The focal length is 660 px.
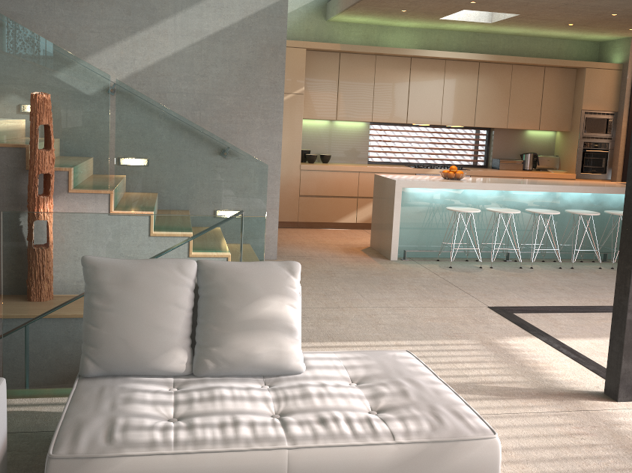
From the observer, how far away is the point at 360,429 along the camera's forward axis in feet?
8.01

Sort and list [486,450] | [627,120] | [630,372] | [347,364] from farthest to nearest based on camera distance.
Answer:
1. [627,120]
2. [630,372]
3. [347,364]
4. [486,450]

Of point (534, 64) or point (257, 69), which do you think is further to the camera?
point (534, 64)

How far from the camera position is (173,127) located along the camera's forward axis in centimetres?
541

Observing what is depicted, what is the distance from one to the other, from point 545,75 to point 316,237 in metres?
4.37

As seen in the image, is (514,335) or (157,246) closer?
(157,246)

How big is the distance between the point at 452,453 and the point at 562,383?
194cm

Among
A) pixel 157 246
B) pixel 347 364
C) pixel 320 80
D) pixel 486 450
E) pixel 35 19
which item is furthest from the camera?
pixel 320 80

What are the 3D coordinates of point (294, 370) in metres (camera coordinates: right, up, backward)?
(-0.10, -0.58, -2.92)

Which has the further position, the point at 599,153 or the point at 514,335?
the point at 599,153

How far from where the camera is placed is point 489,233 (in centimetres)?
780

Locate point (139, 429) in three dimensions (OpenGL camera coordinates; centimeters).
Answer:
(-61, -67, -232)

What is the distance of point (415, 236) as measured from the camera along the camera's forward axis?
25.0 ft

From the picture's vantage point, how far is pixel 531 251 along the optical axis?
7.81m

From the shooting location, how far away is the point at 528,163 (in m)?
10.2

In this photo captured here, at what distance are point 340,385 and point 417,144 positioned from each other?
25.5 ft

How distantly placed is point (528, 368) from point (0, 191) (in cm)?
410

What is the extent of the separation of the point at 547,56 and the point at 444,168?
2.49 metres

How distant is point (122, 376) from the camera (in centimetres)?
280

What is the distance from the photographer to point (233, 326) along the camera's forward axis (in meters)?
2.85

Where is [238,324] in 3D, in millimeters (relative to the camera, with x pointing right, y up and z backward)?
(-330, -375, -2849)

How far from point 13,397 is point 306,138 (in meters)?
6.78

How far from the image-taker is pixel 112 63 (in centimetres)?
645
